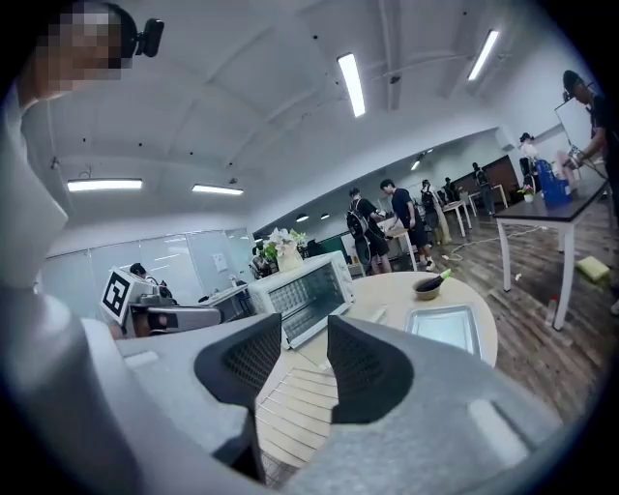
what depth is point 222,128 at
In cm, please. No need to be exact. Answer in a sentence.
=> The camera sees point 222,128 at a depth of 218 centimeters.
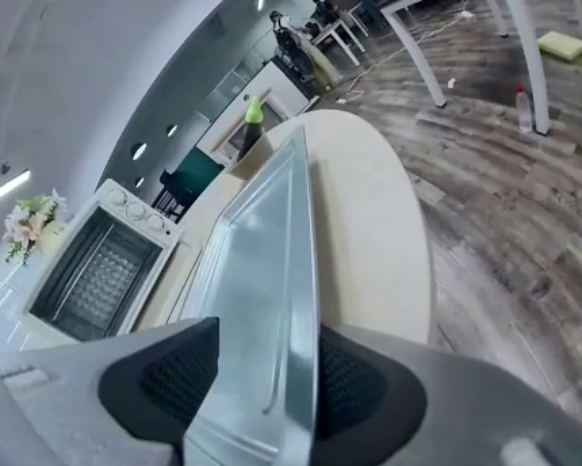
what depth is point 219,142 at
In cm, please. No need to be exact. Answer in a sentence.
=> The camera sees point 219,142 at a depth of 231 centimeters.
